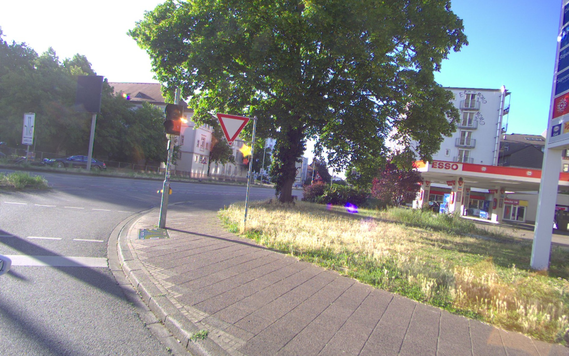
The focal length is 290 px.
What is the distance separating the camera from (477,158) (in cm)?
4411

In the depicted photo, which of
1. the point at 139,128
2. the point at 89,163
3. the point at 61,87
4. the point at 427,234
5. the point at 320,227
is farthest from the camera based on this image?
the point at 139,128

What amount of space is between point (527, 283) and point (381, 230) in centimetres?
495

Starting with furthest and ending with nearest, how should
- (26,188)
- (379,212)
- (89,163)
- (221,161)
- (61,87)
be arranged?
(221,161)
(61,87)
(89,163)
(379,212)
(26,188)

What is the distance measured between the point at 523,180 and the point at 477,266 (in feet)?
69.5

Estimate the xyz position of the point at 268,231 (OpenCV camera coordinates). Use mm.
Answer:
(-430, 1094, 7295)

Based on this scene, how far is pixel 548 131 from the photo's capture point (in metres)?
6.55

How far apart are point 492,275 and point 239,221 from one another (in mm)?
6158

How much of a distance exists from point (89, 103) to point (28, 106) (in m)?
18.1

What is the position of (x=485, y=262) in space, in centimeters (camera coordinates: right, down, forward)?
(445, 164, 652)

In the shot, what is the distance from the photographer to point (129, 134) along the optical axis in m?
40.0

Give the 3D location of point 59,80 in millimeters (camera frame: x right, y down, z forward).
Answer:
(-27261, -12165, 35238)

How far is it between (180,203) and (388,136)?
9.64 metres

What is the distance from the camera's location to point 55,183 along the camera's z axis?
1499cm

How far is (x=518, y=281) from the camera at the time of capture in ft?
16.5

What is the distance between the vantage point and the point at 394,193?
1736 cm

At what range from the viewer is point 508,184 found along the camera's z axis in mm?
26630

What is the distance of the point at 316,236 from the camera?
7165mm

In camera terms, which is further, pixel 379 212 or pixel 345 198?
pixel 345 198

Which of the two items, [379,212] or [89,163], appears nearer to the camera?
[379,212]

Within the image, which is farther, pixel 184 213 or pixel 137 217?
pixel 184 213

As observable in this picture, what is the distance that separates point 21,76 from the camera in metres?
35.1

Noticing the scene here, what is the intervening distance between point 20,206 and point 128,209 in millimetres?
2953
